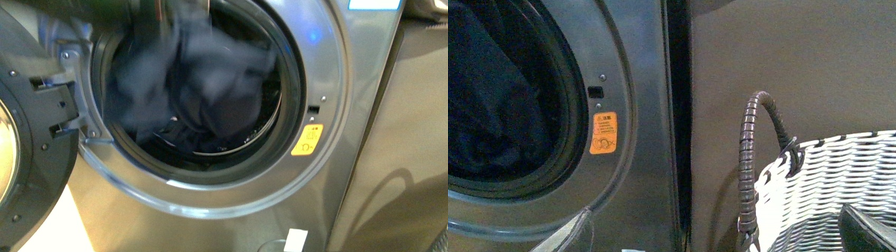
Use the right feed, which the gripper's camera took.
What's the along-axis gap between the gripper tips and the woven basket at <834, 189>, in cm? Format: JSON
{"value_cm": 21.9}
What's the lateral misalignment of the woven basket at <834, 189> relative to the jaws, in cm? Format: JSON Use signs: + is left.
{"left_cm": -17.8}
